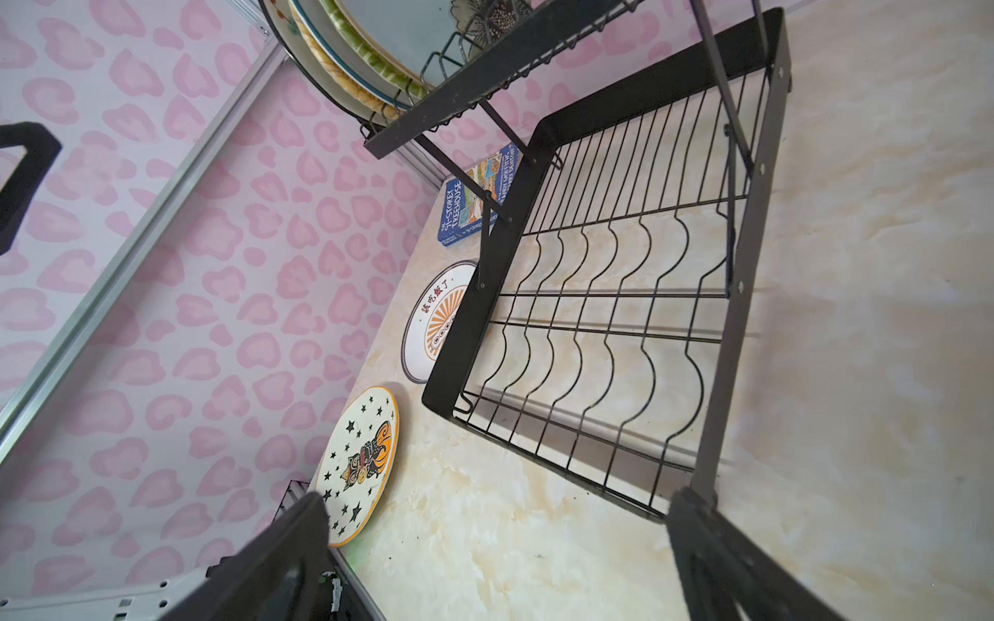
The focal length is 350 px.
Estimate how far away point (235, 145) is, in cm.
64.7
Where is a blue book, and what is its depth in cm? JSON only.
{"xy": [492, 173], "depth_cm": 63.4}
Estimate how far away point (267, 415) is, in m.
0.69
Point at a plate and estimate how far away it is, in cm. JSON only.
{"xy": [429, 322], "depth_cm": 60.0}
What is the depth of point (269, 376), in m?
0.69
